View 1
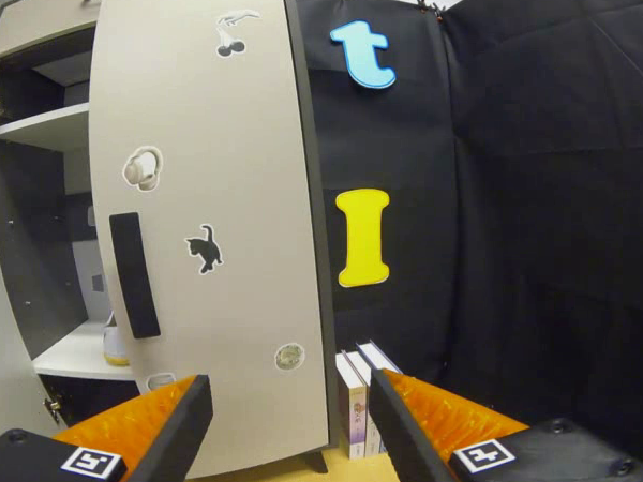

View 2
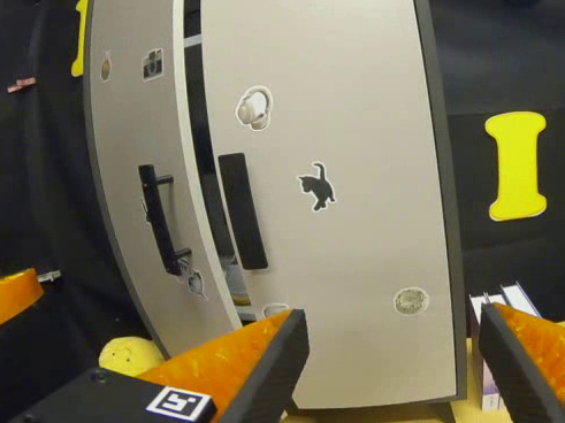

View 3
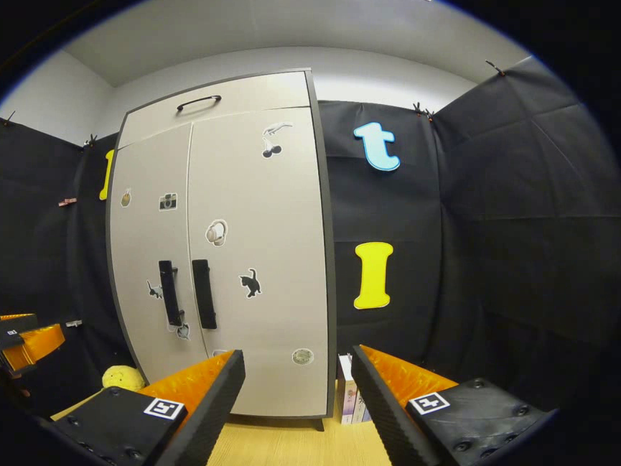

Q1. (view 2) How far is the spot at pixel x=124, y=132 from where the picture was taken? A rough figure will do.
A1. Around 450 millimetres.

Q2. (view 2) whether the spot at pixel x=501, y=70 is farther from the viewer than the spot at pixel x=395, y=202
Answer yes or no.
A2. Yes.

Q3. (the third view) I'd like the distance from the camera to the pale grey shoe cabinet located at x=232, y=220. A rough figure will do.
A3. That's 404 millimetres.

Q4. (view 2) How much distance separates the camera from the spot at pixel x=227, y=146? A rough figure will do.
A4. Looks like 448 millimetres.

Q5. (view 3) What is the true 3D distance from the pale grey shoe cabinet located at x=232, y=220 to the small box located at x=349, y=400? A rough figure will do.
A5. Straight line: 599 millimetres.

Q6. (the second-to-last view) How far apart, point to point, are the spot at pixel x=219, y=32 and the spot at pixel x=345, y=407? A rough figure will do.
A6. Looks like 663 millimetres.

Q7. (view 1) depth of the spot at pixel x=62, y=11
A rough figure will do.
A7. 288 millimetres.

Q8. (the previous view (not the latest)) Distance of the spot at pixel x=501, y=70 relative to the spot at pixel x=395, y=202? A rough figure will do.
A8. ~587 millimetres

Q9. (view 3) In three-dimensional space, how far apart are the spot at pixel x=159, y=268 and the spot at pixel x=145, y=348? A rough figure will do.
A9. That's roughly 260 millimetres.

